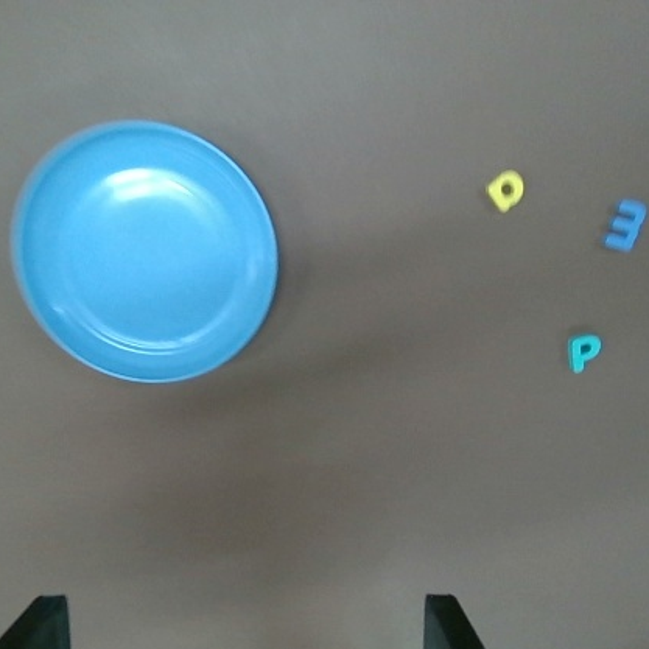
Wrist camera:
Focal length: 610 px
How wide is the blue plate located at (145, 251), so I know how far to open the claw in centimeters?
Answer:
About 20.1cm.
